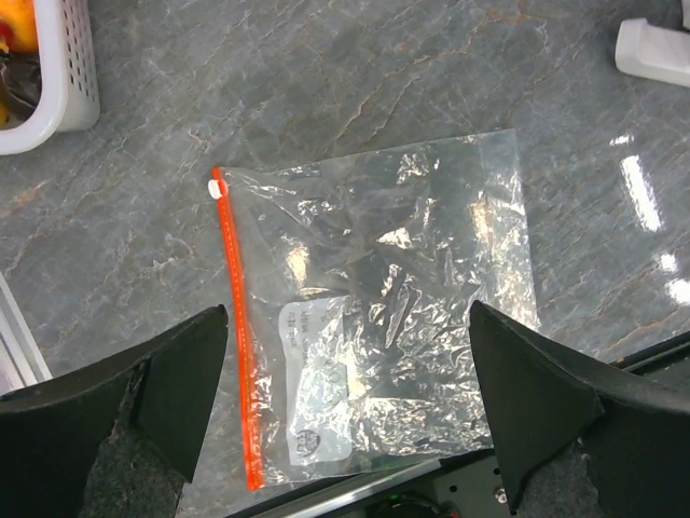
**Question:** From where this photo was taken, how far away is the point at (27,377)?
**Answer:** Depth: 14.2 in.

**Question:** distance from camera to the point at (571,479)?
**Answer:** The camera is 3.1 in from the point at (571,479).

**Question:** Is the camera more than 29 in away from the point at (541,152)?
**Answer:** no

